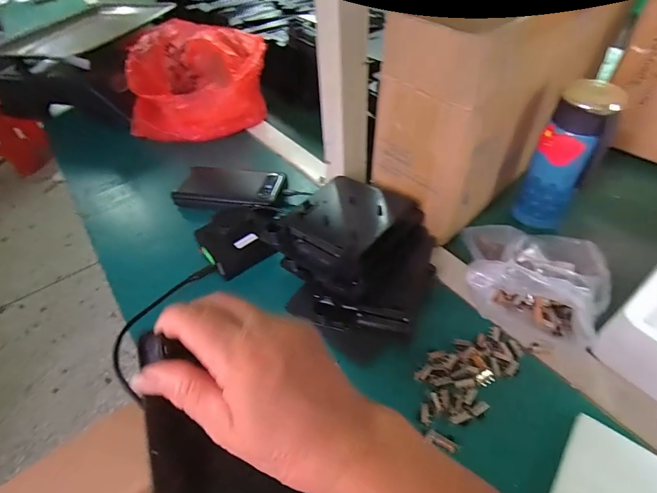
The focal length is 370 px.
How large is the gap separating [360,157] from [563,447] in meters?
0.369

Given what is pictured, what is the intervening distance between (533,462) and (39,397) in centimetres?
136.6

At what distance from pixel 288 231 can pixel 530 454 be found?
28.7 centimetres

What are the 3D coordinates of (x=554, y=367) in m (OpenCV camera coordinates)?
(0.208, 0.111, 0.344)

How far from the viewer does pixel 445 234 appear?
44.4 centimetres

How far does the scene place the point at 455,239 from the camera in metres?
0.463

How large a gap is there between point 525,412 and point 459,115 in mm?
264

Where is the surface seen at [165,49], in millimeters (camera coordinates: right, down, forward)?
(-338, -408, 775)

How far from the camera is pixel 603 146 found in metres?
0.386

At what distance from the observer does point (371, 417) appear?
0.194 m

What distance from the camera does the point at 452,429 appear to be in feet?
1.021

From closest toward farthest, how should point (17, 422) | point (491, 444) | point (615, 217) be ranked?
point (491, 444) < point (615, 217) < point (17, 422)

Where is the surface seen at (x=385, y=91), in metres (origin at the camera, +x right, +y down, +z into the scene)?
(0.058, -0.159, 0.383)

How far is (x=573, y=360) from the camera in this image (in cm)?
34.4

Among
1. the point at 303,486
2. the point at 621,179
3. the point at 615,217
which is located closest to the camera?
the point at 303,486

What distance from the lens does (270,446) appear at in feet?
0.571

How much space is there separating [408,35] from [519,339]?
0.994ft

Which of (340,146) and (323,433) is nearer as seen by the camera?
(323,433)

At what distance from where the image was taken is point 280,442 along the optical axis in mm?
174

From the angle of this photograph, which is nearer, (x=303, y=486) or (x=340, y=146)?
(x=303, y=486)

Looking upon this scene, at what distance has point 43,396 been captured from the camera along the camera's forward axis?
114.6cm

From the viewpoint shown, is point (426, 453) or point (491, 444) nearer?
point (426, 453)

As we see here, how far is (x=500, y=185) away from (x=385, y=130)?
189mm
